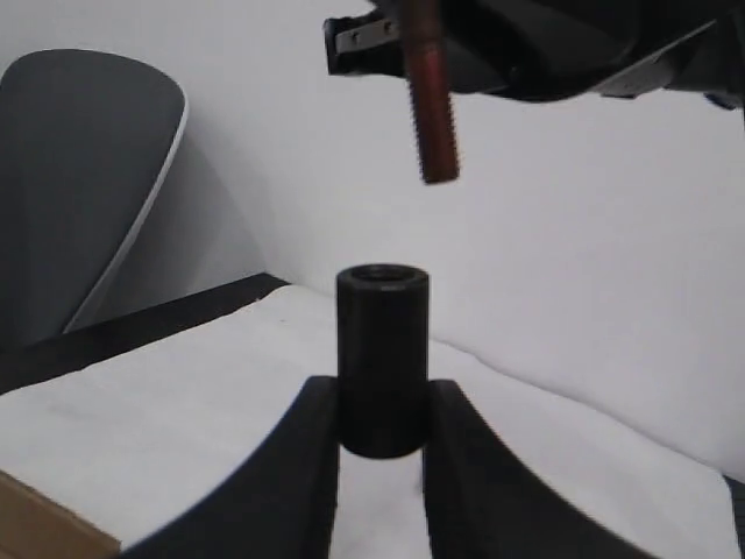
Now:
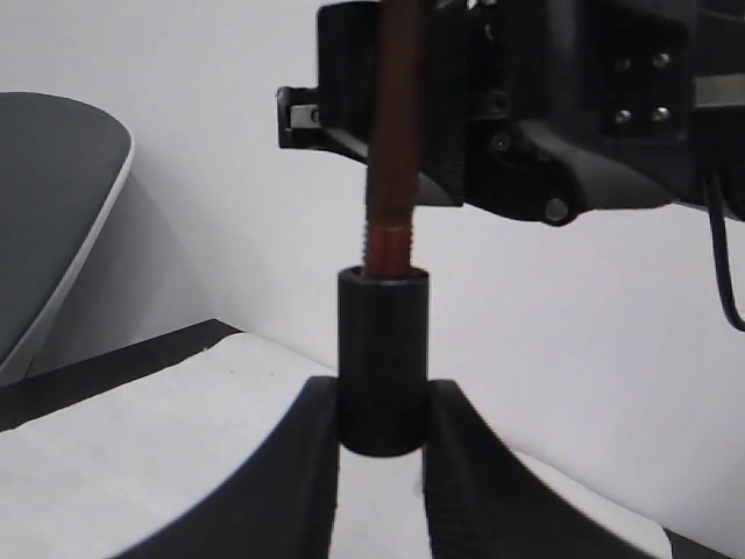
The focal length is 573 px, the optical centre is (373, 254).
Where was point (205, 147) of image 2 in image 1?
[251, 101]
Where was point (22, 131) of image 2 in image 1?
[77, 90]
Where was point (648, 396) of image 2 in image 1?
[710, 344]
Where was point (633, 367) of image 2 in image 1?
[694, 314]
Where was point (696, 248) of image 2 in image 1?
out of view
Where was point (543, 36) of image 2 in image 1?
moved
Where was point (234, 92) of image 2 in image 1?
[278, 43]
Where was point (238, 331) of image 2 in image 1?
[287, 283]
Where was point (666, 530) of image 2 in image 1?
[726, 477]
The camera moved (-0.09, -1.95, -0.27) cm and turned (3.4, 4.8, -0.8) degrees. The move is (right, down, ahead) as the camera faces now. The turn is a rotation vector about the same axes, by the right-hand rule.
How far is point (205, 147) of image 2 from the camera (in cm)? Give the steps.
Match in image 1: (251, 101)
Lens distortion: small
Without the rotation = (251, 101) rotated by (-3.4, -4.8, 0.8) degrees = (204, 132)
Parallax in y = 132 - 147 = -15 px
Pixels from centre = 132 - 254 = -122 px
Depth = (focal length * move down - pixels from centre * move ahead) / parallax = (573 * (-1.95) - (-122) * (-0.27)) / (-15) = (-1117.35 - 32.94) / (-15) = -1150.29 / (-15) = 76.7 cm
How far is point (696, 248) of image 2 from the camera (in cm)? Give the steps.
Match in image 1: out of view, so can't triangulate
Depth by eye: about 58.1 cm
